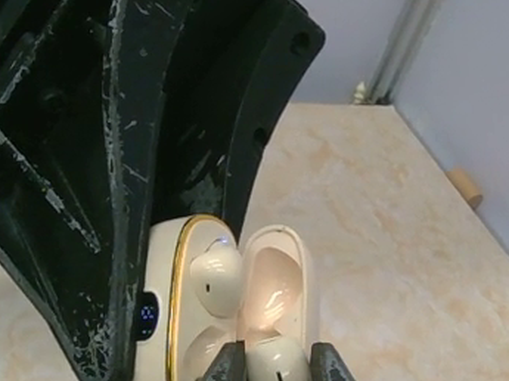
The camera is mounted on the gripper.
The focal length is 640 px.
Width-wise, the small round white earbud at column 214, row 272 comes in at 0.5 in.
